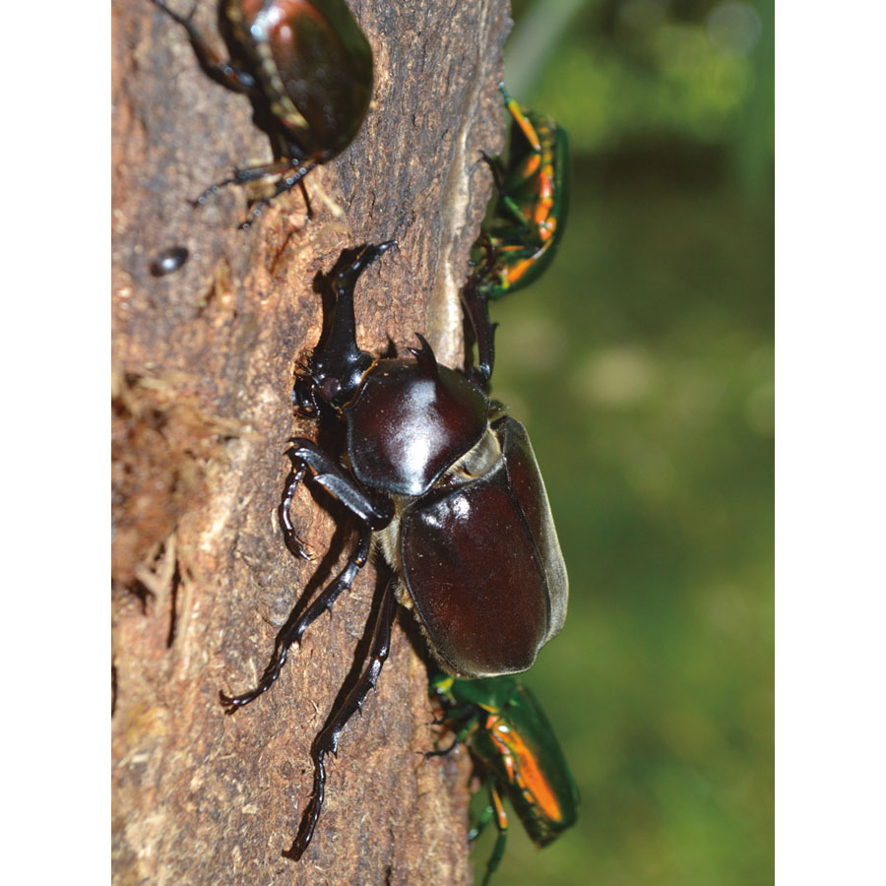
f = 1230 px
- What's the distance from my viewpoint to the iridescent green beetle at (526, 202), in inches?
- 6.7 in.
- How far away does the spot at pixel (487, 590) sit from the point where this was shot, in inches?
- 4.8 in.
- From the camera, how far is the spot at pixel (330, 552), in inches?
- 4.7 in.
- Report the depth value at the spot at pixel (341, 297). (Unit: inches)
- 4.4 in.
- How far is the spot at pixel (463, 176) from where the picture was taken, in inches?
- 5.4 in.
